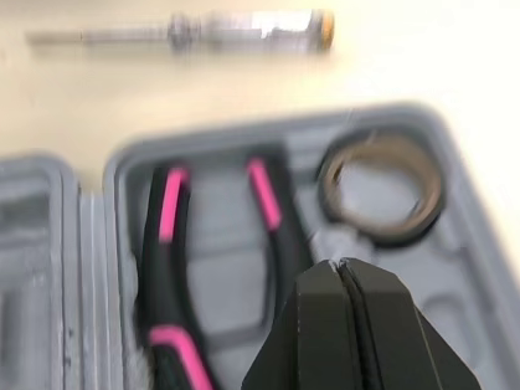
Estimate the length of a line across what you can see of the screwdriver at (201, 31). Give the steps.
Real size ≈ 13.1 cm
Opposite edges: (37, 31), (333, 31)
Size in the image = 333 - 37 = 296 px
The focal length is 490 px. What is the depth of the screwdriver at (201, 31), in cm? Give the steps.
Depth = focal length · real size / size in the image = 490 · 13.1 / 296 = 21.7 cm
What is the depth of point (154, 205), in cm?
15.5
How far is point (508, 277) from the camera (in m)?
0.15
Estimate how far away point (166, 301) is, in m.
0.14
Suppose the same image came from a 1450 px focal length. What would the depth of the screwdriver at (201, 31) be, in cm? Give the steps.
Depth = focal length · real size / size in the image = 1450 · 13.1 / 296 = 64.2 cm
